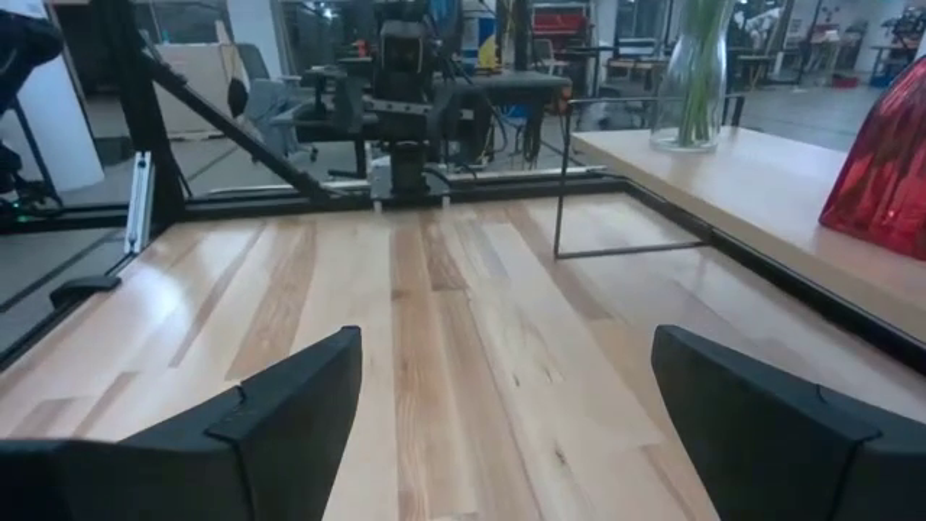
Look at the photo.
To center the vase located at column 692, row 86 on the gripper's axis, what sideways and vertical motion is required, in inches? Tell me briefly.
Shift 7.3 inches to the right and 2.2 inches up.
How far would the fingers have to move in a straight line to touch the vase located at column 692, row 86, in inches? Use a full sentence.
The straight-line distance between the gripper tips and the vase located at column 692, row 86 is 15.3 inches.
